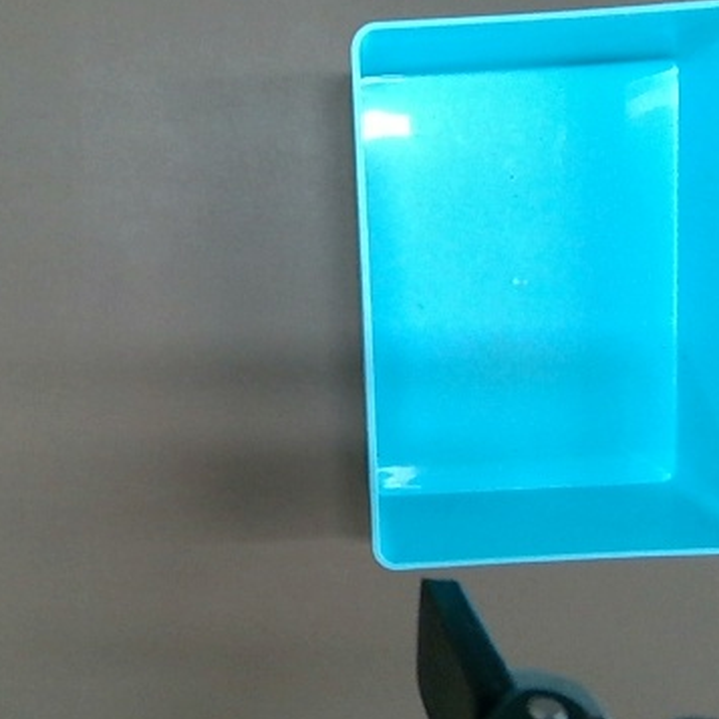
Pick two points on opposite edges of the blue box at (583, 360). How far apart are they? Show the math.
Actual size ≈ 31.8 cm
Opposite edges: (569, 12), (592, 557)
Apparent size = √((592 − 569)² + (557 − 12)²) = 545 px
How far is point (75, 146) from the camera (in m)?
0.546
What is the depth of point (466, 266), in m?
0.544
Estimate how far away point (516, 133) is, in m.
0.532
